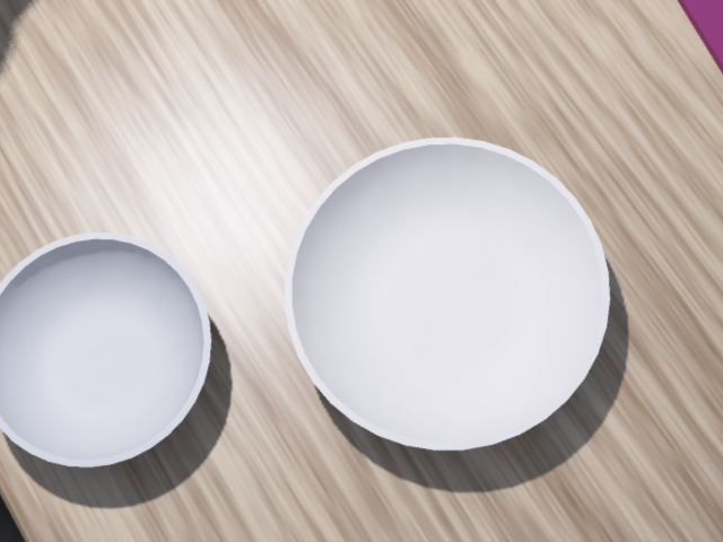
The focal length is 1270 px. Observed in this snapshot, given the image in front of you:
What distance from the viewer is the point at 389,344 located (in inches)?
21.38

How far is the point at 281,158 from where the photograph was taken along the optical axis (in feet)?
1.880

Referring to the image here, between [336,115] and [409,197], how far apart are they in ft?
0.182

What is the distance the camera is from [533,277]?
546 millimetres

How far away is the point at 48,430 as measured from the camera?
1.744 feet

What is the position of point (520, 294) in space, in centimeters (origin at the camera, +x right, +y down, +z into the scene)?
(6.8, 1.0, 54.6)

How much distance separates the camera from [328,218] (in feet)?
1.777

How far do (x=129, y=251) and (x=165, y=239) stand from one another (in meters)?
0.027

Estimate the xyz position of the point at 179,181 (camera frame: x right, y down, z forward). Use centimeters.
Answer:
(-8.2, -4.1, 57.3)

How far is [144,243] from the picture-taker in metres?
0.536

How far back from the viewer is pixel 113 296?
1.819 feet

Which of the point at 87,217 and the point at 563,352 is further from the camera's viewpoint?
the point at 87,217

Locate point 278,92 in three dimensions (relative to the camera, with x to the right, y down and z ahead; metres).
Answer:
(-0.038, -0.082, 0.582)

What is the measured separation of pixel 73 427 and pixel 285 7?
0.707 ft

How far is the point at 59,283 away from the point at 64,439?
6.8cm

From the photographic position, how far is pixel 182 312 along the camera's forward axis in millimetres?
542

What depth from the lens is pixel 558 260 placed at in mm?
540

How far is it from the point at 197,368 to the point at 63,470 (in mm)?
74

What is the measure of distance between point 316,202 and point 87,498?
15.8cm
